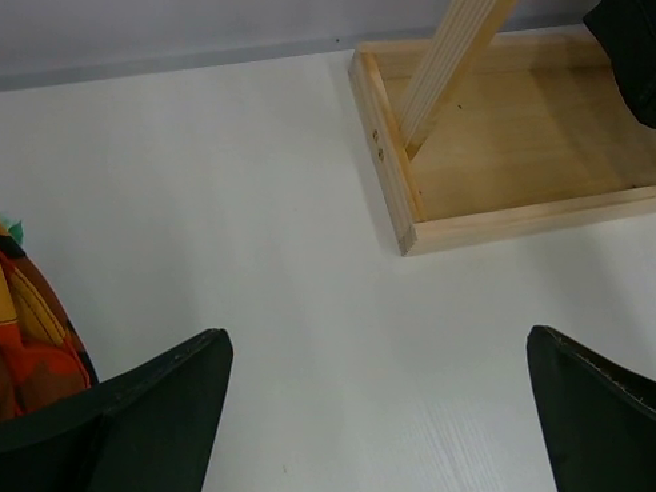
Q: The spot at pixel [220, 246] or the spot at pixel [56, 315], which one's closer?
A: spot at pixel [56, 315]
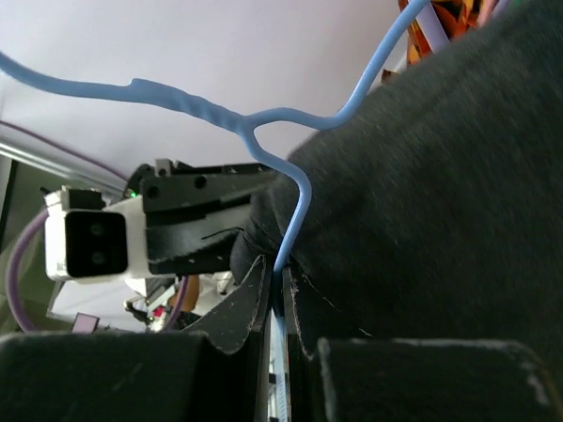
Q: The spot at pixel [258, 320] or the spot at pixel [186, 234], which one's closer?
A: spot at pixel [258, 320]
